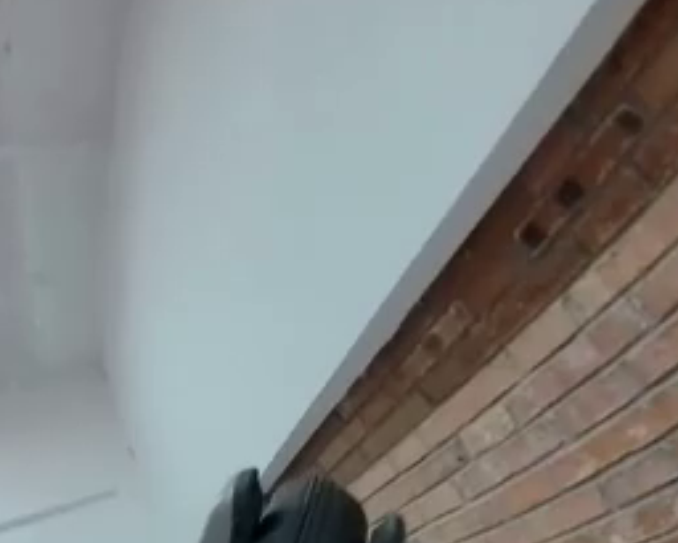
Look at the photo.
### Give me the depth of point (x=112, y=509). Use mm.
around 1928 millimetres

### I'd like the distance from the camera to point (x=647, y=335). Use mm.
around 436 millimetres

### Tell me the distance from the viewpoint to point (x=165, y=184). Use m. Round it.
around 1.24 metres

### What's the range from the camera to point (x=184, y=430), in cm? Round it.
around 135 centimetres

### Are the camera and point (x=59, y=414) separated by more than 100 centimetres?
yes

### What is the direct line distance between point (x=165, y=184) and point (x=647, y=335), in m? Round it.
around 1.28 metres

